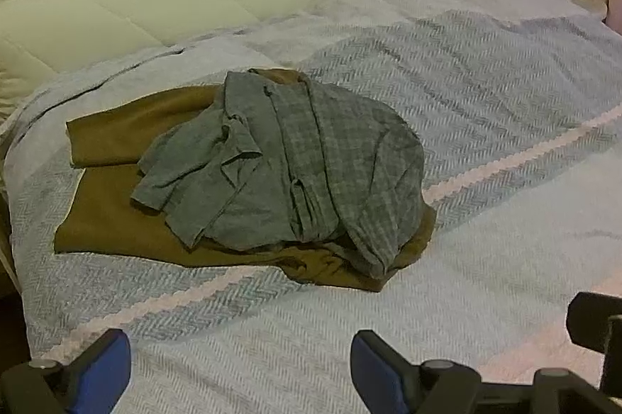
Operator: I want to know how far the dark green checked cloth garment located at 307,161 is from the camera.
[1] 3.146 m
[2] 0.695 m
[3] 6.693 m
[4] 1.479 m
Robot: [2]
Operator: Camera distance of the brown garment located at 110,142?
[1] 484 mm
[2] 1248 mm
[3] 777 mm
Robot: [3]
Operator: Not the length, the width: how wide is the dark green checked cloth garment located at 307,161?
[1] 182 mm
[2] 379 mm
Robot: [2]
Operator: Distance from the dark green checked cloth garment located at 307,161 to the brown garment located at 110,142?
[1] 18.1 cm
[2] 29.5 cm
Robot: [2]
